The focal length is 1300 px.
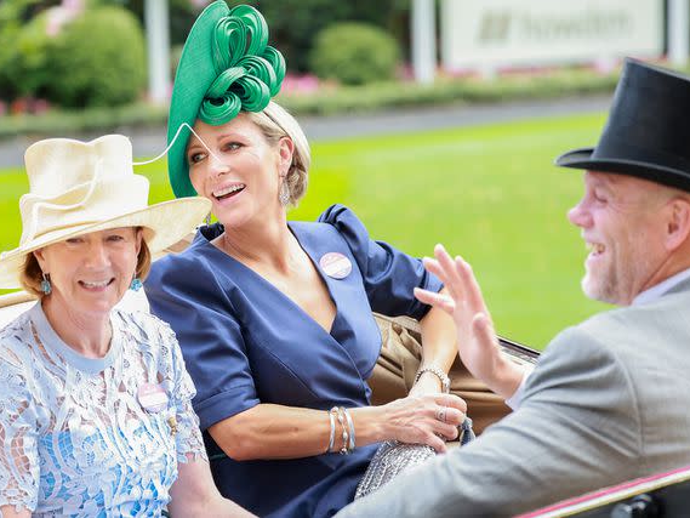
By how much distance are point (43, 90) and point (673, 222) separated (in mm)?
21568

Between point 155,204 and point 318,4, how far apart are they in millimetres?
26693

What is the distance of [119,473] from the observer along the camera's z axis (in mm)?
2594

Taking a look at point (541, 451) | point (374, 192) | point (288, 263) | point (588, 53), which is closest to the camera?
point (541, 451)

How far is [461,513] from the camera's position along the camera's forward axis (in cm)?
200

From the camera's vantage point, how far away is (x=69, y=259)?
103 inches

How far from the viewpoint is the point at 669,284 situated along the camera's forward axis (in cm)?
216

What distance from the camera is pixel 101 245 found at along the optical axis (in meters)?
2.65

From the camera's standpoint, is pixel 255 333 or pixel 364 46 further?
pixel 364 46

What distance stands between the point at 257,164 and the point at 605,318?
1288 millimetres

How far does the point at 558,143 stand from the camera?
55.0 ft

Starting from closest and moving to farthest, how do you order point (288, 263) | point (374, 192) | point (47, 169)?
point (47, 169) → point (288, 263) → point (374, 192)

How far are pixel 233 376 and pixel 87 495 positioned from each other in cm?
48

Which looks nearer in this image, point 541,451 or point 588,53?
point 541,451

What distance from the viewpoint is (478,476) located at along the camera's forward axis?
1985 millimetres

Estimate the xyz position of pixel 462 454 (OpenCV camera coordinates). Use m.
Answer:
(0.18, 0.30, 2.01)

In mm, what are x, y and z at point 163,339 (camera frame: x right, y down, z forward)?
(-396, 174, 2843)

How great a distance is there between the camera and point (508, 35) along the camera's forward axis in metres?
24.6

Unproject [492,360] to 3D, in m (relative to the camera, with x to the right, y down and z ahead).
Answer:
(0.27, 0.19, 2.38)

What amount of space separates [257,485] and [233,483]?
0.06m

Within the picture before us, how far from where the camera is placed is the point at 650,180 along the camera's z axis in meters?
2.13

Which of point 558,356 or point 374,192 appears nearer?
point 558,356

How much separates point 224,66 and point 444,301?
1.02m
